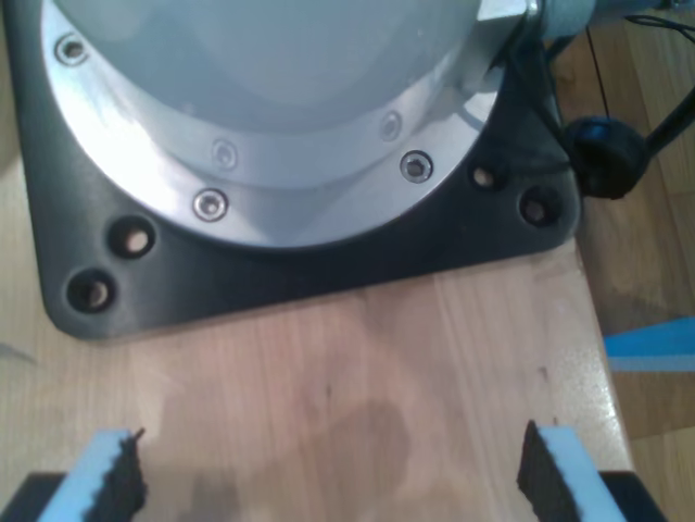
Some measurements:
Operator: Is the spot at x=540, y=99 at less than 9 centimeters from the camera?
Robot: no
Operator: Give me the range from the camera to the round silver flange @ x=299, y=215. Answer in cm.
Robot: ~17.2 centimeters
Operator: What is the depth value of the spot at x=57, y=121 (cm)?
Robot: ~18.0 centimeters
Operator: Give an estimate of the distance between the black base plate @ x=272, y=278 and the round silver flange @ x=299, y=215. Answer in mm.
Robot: ~20 millimeters
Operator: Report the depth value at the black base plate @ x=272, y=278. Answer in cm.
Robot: ~18.0 centimeters
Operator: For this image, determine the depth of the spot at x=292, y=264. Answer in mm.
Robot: ~181 millimeters
